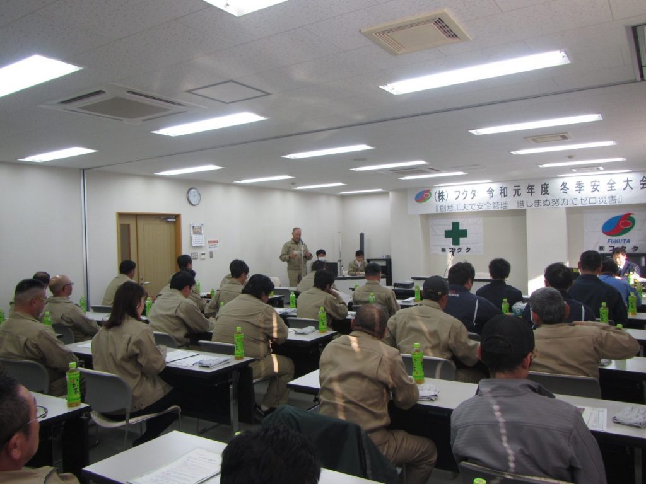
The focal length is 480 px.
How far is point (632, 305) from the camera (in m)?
5.04
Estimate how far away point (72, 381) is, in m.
2.62
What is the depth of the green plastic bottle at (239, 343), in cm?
363.9
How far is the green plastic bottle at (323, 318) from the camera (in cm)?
466.4
